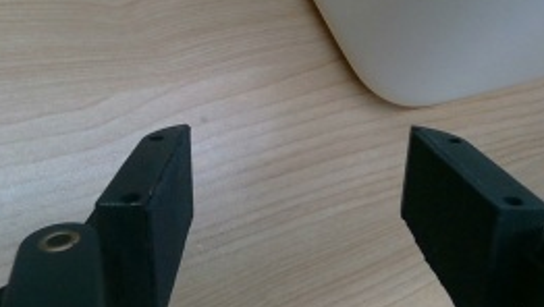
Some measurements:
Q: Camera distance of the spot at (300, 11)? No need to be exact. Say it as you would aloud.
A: twenty-four centimetres
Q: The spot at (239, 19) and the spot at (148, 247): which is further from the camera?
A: the spot at (239, 19)
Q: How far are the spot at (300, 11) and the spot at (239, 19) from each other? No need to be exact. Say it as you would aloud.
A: four centimetres
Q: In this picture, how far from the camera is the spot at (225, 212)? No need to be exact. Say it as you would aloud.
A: eighteen centimetres
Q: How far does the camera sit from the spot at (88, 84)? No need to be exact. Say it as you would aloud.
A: nineteen centimetres
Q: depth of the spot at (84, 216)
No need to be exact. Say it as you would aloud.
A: sixteen centimetres
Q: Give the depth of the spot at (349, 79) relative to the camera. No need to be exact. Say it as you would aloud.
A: twenty-three centimetres
